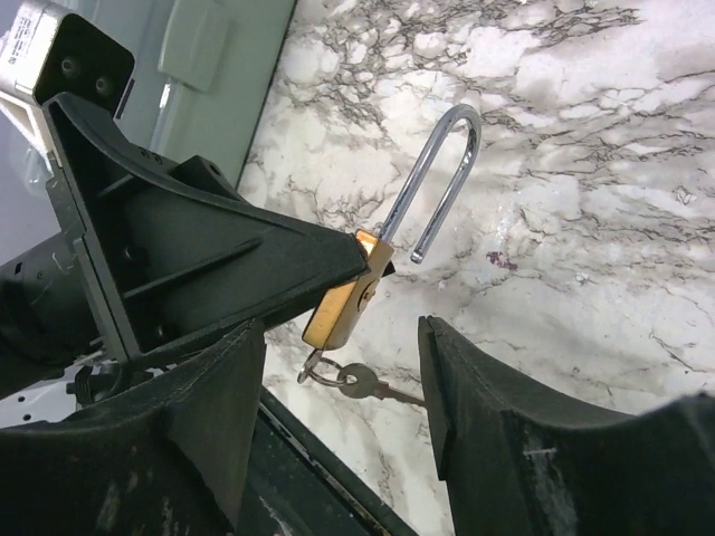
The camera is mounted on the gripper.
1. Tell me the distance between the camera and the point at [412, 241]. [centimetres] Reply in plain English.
Roughly 36.2 cm.
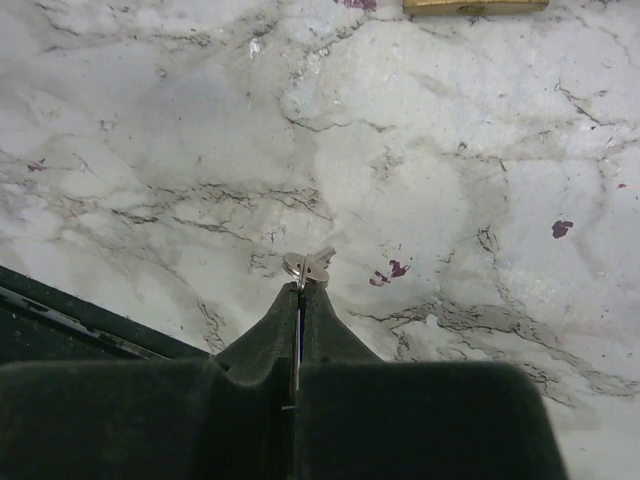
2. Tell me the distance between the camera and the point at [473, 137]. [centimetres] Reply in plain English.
Roughly 18.1 cm.
